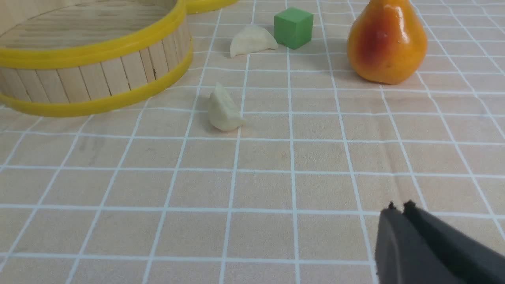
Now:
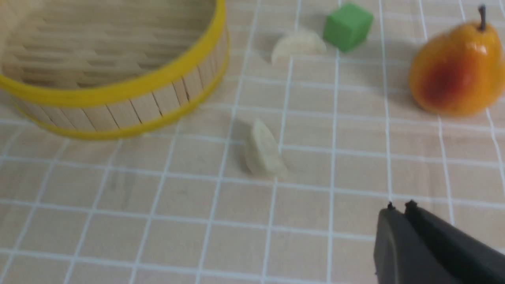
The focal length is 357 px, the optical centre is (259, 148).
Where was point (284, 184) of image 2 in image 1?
[246, 138]
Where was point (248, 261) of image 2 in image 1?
[214, 197]
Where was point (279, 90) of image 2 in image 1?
[239, 75]
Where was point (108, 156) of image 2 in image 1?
[77, 127]
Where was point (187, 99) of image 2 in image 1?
[154, 76]
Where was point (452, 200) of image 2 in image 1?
[402, 141]
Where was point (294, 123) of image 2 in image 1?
[254, 96]
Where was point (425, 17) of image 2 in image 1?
hidden
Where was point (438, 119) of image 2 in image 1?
[380, 86]
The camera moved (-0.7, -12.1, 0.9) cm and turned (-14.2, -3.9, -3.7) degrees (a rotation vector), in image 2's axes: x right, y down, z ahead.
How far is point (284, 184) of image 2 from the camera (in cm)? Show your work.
In image 1: (246, 138)
Lens distortion: small
Without the rotation = (246, 138) rotated by (14.2, 3.9, 3.7) degrees = (274, 47)
Disparity in y = 47 − 184 = -137 px
Pixels from centre = 47 − 148 = -101 px
Depth = (focal length × move down − pixels from centre × move ahead) / disparity = (357 × (-12.1) − (-101) × 0.9) / (-137) = (-4319.7 − (-90.9)) / (-137) = -4228.8 / (-137) = 30.9 cm
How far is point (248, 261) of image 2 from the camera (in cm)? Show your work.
In image 1: (214, 197)
Lens distortion: small
Without the rotation = (214, 197) rotated by (14.2, 3.9, 3.7) degrees = (239, 106)
Disparity in y = 106 − 261 = -155 px
Pixels from centre = 106 − 148 = -42 px
Depth = (focal length × move down − pixels from centre × move ahead) / disparity = (357 × (-12.1) − (-42) × 0.9) / (-155) = (-4319.7 − (-37.8)) / (-155) = -4281.9 / (-155) = 27.6 cm
